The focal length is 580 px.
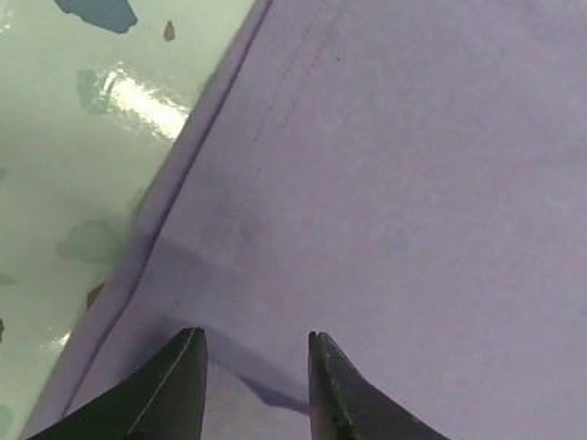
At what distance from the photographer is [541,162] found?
0.222 meters

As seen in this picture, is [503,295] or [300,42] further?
[503,295]

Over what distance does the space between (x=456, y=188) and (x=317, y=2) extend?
0.082 m

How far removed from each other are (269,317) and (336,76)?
3.15 inches

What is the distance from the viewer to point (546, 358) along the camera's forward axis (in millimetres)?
250

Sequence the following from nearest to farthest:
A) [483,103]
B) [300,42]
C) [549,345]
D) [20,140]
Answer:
[20,140] < [300,42] < [483,103] < [549,345]

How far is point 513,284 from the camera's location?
23.2 cm

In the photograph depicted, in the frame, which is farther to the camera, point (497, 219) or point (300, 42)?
point (497, 219)

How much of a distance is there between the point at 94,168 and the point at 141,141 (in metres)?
0.015

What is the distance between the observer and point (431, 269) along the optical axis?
21.4 centimetres

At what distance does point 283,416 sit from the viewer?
0.203m

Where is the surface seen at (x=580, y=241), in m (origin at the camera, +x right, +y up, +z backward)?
(0.120, -0.009, -0.241)

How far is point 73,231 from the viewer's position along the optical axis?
0.527 feet

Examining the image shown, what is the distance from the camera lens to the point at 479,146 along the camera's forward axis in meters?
0.209

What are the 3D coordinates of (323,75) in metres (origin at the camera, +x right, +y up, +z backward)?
(0.009, 0.044, -0.180)

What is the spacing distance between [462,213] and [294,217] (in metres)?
0.067

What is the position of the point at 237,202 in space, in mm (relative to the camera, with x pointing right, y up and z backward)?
(-17, 5, -178)

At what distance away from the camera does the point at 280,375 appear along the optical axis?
0.650 feet

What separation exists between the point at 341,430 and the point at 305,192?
0.357 ft

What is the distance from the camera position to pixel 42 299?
0.162 m

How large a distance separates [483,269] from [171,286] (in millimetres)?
121

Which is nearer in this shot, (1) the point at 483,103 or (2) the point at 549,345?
(1) the point at 483,103

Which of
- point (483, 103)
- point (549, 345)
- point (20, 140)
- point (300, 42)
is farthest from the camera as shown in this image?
point (549, 345)
